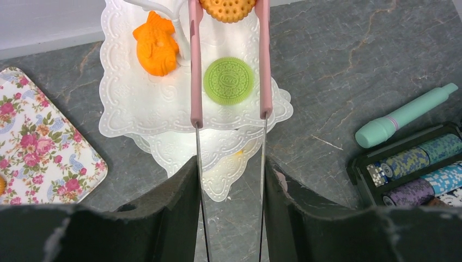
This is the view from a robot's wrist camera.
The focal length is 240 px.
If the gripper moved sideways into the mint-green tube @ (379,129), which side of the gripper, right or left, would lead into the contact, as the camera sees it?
right
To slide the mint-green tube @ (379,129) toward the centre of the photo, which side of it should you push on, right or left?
right
